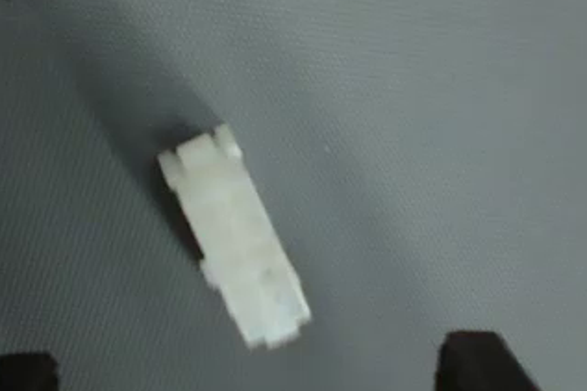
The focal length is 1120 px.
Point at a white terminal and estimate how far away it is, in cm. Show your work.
Pixel: (247, 265)
Opposite edges: (203, 257), (271, 226)
Apparent size = √((271 − 203)² + (257 − 226)²) = 75 px
Real size ≈ 1.1 cm
Distance = focal length × real size ÷ apparent size = 1120 × 1.1 ÷ 75 = 16.4 cm
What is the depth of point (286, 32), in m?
0.16
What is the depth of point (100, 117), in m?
0.16
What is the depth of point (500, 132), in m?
0.17
